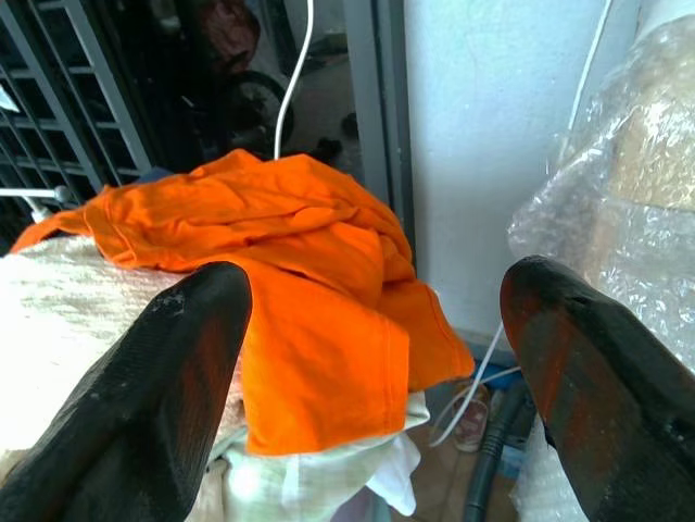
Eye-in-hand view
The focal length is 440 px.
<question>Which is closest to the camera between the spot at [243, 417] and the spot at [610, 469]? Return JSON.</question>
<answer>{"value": "spot at [610, 469]"}</answer>
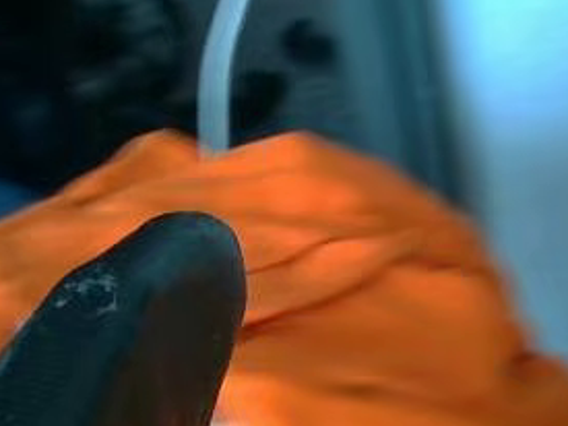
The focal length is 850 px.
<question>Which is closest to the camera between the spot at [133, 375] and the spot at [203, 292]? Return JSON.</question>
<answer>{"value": "spot at [133, 375]"}</answer>
